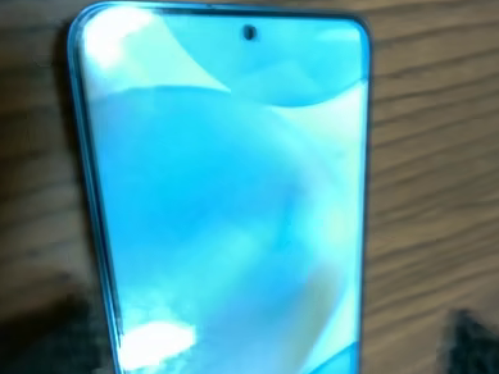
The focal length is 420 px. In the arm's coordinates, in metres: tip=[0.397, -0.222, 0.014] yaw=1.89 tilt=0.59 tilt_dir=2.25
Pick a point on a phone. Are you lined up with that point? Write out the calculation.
Phone: pixel (222, 87)
Spot straight below the gripper: (237, 304)
Offset right in the image: about -0.004 m
Offset up in the image: about 0.054 m
Image right, in the arm's axes = (cos(yaw), sin(yaw)) = (cos(1.89), sin(1.89)) = (-0.314, 0.949)
Image up, in the arm's axes = (-sin(yaw), cos(yaw)) = (-0.949, -0.314)
Move = offset right * image right + offset up * image up = -0.004 * (-0.314, 0.949) + 0.054 * (-0.949, -0.314) = (-0.050, -0.021) m
Goal = tip + move = (0.397, -0.222) + (-0.050, -0.021) = (0.347, -0.243) m
Distance to move = sqrt((-0.050)^2 + (-0.021)^2) = 0.054 m
Lined up (within 0.02 m)? 0.054 >= 0.02, so no
